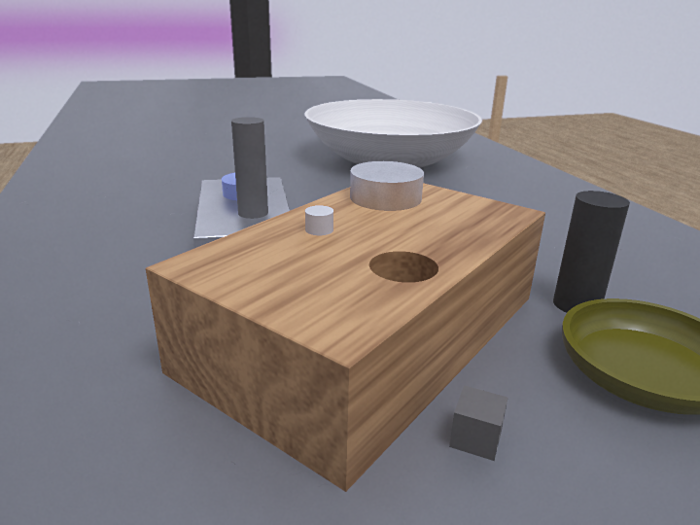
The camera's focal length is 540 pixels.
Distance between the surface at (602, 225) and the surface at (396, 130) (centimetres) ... 38.6
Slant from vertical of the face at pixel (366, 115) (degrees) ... 35
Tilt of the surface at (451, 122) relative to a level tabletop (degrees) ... 56
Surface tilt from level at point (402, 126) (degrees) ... 45
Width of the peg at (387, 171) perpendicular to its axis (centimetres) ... 4.0
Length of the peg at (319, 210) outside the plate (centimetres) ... 1.0
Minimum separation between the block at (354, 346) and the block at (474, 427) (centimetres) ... 1.4
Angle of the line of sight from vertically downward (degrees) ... 64
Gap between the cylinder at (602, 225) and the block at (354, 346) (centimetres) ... 1.4
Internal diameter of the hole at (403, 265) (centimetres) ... 2.9
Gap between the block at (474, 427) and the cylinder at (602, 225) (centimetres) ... 11.0
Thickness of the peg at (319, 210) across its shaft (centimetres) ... 1.4
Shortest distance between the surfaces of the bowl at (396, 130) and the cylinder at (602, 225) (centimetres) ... 20.9
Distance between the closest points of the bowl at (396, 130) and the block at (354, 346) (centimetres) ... 14.1
